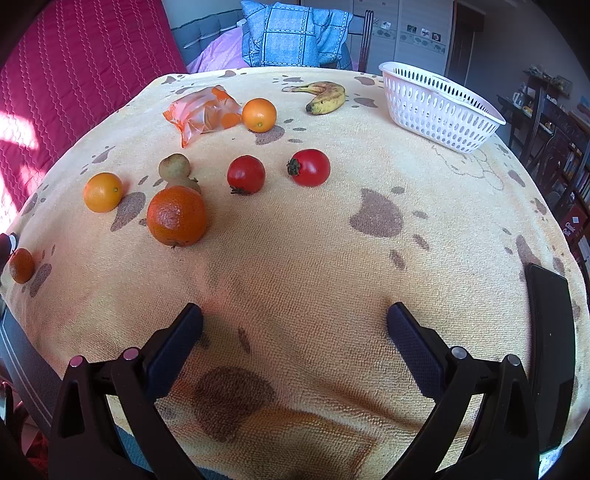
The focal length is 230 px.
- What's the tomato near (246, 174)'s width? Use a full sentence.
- The span of the tomato near (246, 174) from edge to edge is 2.8 cm.
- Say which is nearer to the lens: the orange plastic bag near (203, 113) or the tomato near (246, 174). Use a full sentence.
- Looking at the orange plastic bag near (203, 113) and the tomato near (246, 174), the camera sits closer to the tomato.
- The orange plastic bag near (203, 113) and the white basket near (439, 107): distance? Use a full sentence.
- The straight-line distance between the orange plastic bag near (203, 113) and the white basket near (439, 107) is 24.9 cm.
